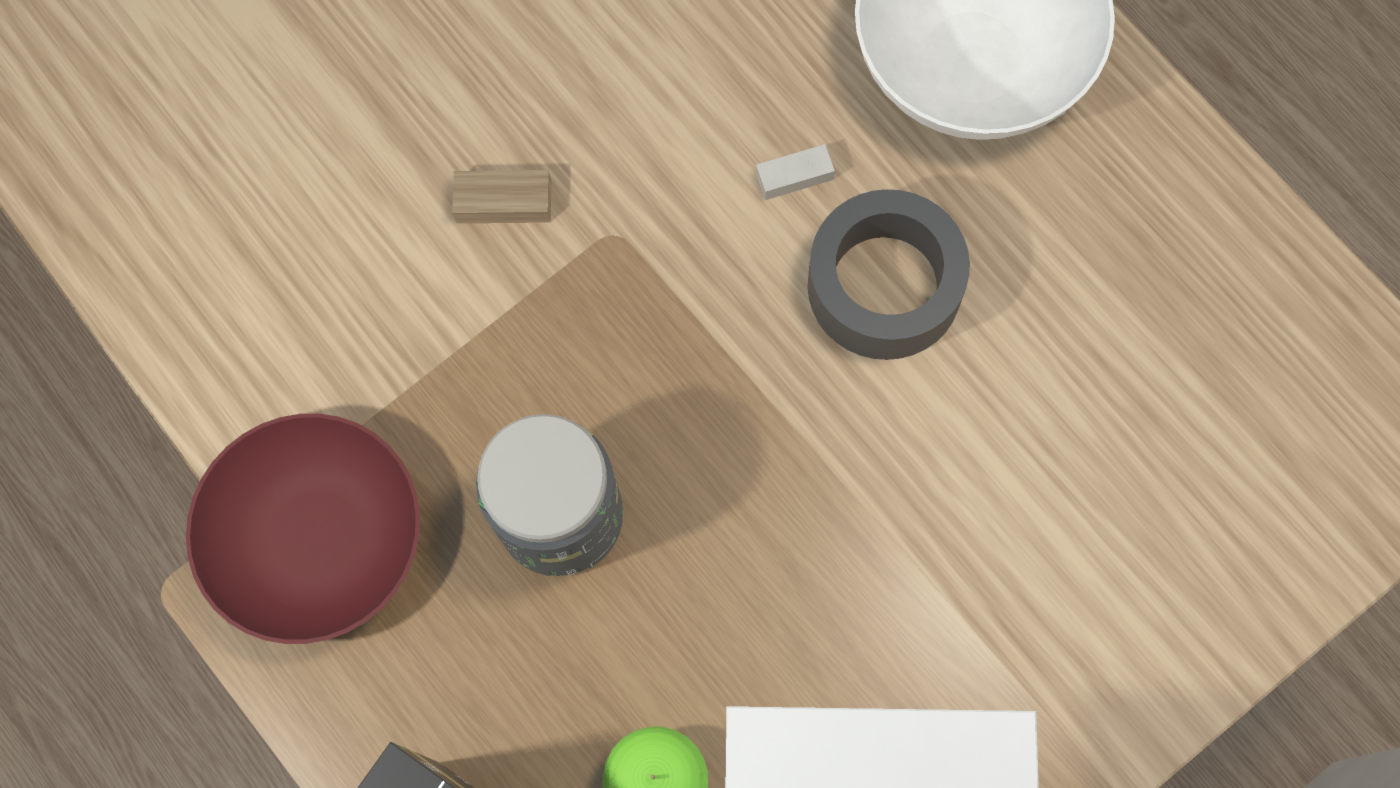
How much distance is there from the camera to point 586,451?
1.114m

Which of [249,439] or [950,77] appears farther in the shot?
[950,77]

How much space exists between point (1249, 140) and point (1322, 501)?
1176 mm

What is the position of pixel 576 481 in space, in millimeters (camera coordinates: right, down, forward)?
(-79, 56, 1109)

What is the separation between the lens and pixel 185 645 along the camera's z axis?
2.135 m

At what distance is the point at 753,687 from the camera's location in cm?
119.2

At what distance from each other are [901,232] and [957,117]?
0.339 ft

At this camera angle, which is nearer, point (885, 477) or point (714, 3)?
point (885, 477)

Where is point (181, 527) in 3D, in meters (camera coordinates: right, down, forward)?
(-0.648, 0.167, 2.176)

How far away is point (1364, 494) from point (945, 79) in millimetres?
426

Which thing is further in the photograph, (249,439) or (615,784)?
(249,439)

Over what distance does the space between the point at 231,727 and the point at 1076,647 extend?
1.251m

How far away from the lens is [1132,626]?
3.928ft

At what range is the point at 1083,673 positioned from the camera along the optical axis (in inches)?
46.83

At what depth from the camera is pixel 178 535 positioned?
2.173 metres

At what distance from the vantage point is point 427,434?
124.7 cm

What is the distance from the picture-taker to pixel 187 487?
219.0cm
